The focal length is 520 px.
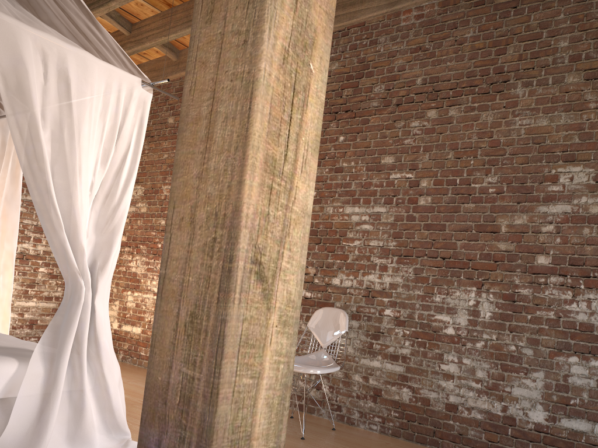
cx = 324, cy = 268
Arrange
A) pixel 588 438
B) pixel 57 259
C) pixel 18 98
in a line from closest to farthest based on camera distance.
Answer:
1. pixel 18 98
2. pixel 57 259
3. pixel 588 438

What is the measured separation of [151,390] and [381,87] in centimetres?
344

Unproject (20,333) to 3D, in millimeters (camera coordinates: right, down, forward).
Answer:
(-3441, 736, 5837)

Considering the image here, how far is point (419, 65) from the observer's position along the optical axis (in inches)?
157

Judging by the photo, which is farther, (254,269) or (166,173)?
(166,173)

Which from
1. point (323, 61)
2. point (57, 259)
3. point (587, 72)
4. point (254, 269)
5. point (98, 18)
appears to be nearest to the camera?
point (254, 269)

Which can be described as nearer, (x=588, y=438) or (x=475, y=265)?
(x=588, y=438)

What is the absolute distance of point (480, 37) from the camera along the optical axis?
373 centimetres

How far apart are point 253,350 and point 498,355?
2.53 metres

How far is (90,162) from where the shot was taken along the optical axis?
2.74 metres

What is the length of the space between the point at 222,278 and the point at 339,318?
9.10 feet

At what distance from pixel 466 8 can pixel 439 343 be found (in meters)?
2.48

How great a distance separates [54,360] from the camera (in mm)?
2658

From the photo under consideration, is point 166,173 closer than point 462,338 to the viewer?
No

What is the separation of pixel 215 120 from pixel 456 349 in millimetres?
2730

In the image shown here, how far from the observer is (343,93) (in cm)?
437

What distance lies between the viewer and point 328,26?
1.49 m

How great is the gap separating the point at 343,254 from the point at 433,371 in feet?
3.89

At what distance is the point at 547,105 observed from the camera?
3.42 metres

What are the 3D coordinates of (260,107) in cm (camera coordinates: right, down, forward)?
(-16, -40, 128)

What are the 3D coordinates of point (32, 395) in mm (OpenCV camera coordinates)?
(-1450, 633, 2561)

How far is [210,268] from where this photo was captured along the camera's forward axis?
1291 mm

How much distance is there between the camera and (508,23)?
3.63 m
